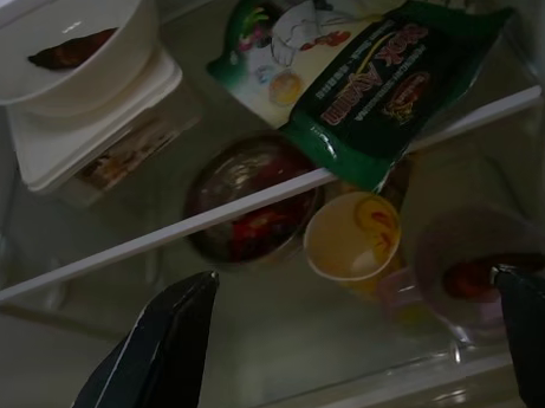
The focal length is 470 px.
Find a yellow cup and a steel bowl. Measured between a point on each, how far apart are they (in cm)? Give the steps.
Yellow cup: pixel (352, 238), depth ≈ 43.7 cm
Steel bowl: pixel (260, 161), depth ≈ 54.2 cm
Offset across the image ≈ 12.5 cm
Depth offset = 54.2 - 43.7 = 10.5 cm
Total distance = sqrt(offset across the image^2 + depth offset^2) = sqrt(12.5^2 + 10.5^2) = 16.3 cm
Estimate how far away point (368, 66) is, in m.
0.309
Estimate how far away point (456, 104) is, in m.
0.304
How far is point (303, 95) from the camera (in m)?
0.317
